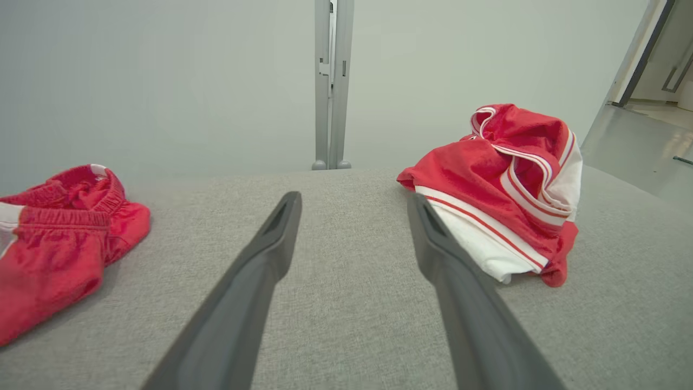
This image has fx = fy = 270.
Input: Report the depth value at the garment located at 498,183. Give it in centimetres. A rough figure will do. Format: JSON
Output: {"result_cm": 26}
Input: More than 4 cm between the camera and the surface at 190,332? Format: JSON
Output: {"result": true}
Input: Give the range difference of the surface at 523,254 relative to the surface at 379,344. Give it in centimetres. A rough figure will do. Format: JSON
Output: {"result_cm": 5}
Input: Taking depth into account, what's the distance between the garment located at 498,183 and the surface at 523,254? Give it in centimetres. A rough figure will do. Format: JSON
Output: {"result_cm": 7}
